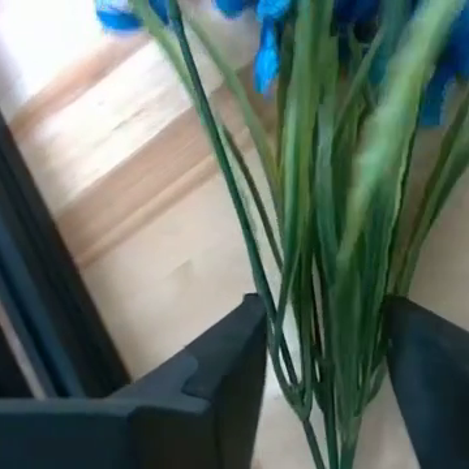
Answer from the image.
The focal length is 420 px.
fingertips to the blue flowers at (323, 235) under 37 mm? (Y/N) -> Y
